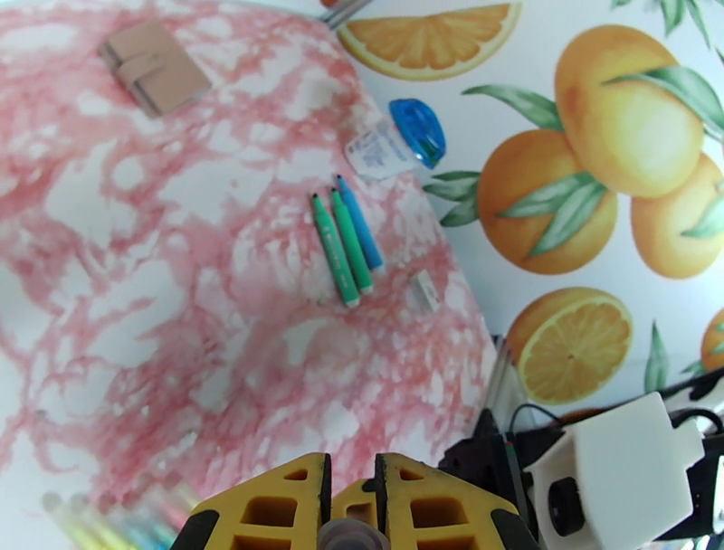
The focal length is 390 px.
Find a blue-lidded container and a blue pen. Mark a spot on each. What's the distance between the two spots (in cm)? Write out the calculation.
Blue-lidded container: pixel (403, 142), depth ≈ 42.5 cm
Blue pen: pixel (373, 259), depth ≈ 43.5 cm
Offset in the image plane ≈ 14.0 cm
Depth offset = 43.5 - 42.5 = 1.0 cm
Distance = √(offset in the image plane² + depth offset²) = √(14.0² + 1.0²) = 14.0 cm
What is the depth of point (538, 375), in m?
0.74
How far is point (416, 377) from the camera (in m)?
0.45
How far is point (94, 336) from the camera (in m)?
0.20
